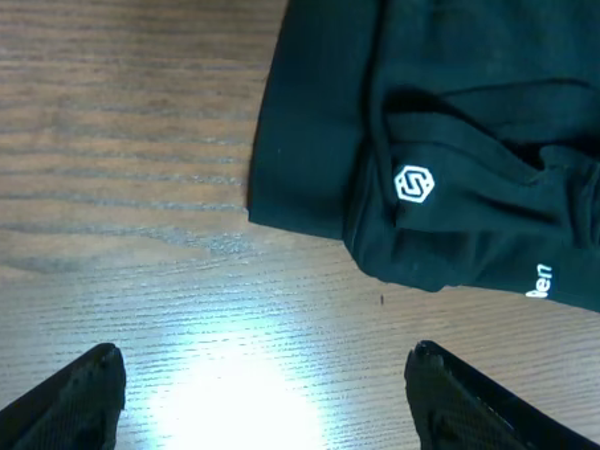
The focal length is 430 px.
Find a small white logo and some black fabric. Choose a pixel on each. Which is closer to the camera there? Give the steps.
Small white logo: pixel (415, 180), depth ≈ 20.1 cm
Black fabric: pixel (497, 80), depth ≈ 22.9 cm
Comparison: 20.1 < 22.9
Answer: small white logo
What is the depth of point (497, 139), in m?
0.231
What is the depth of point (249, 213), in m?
0.222
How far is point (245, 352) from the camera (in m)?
0.233
